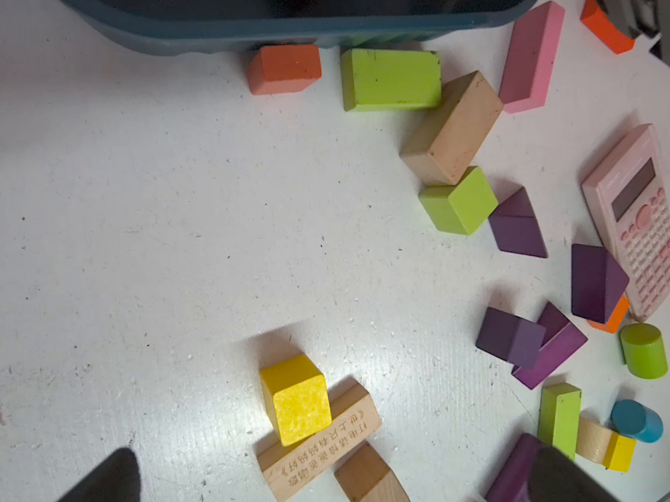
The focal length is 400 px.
Along the tool's pointing axis, how far past the tip is the pale wooden bar at pixel x=319, y=442? Answer in millimeters.
98 millimetres

What is the lateral distance, with direction, from the gripper tips to the pink calculator at pixel x=636, y=218? Answer in millimeters.
right: 251 millimetres

What's the along-axis gap between the gripper tips and the pink calculator at pixel x=636, y=218? Answer in millimeters.
243 millimetres

how much to nudge the hand left or right for the pale wooden bar at pixel x=319, y=442
Answer in millimeters.
left: 8 millimetres

